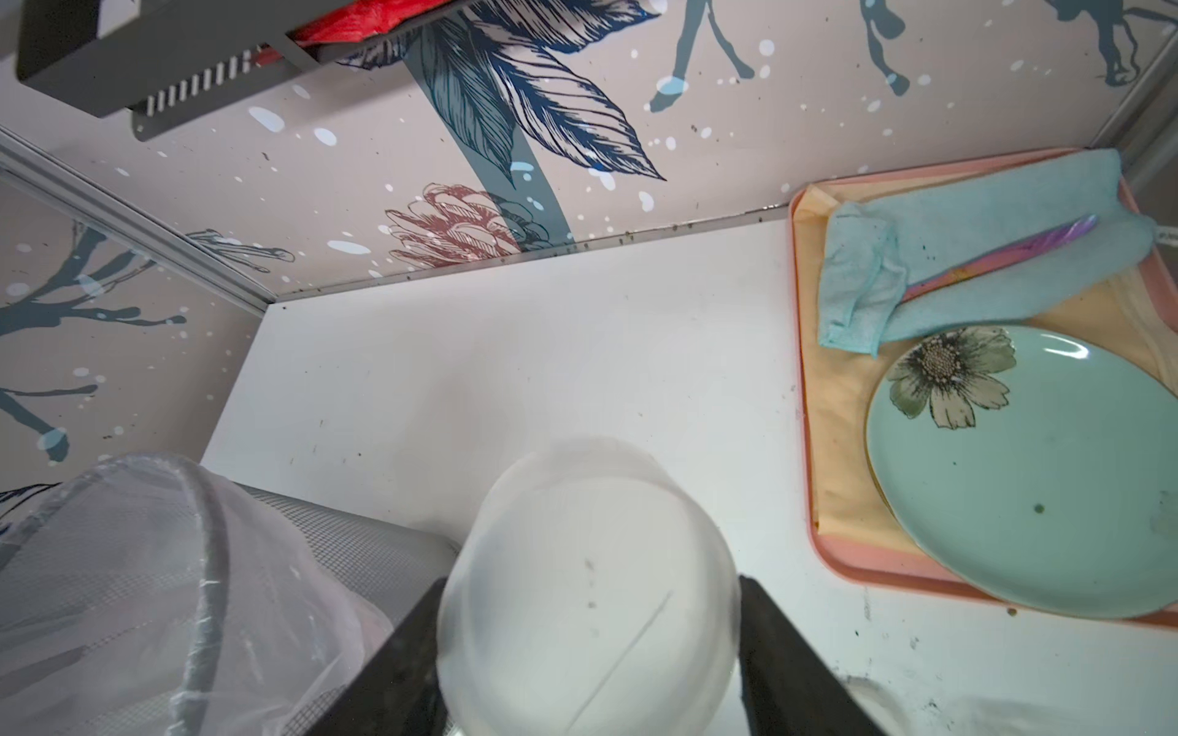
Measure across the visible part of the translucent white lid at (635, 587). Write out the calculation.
True span ~ 6.1 cm
Endpoints: (445, 587), (739, 587)
Apparent span = 739 - 445 = 294 px
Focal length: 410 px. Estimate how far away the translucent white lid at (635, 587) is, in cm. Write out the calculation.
Depth = focal length * true span / apparent span = 410 * 6.1 / 294 = 8.5 cm
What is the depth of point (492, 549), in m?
0.082
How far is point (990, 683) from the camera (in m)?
0.281
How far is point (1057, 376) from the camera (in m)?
0.319
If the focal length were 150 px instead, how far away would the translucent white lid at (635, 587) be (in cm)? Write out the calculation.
Depth = focal length * true span / apparent span = 150 * 6.1 / 294 = 3.1 cm
